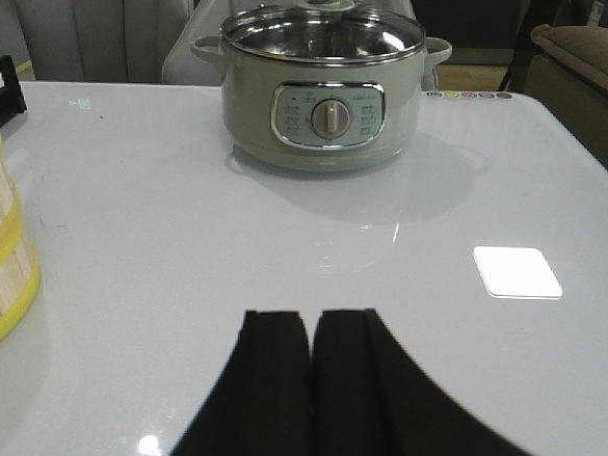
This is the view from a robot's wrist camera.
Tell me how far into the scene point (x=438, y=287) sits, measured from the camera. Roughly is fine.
0.44 m
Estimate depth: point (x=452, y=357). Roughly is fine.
0.38 m
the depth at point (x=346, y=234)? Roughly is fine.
0.51 m
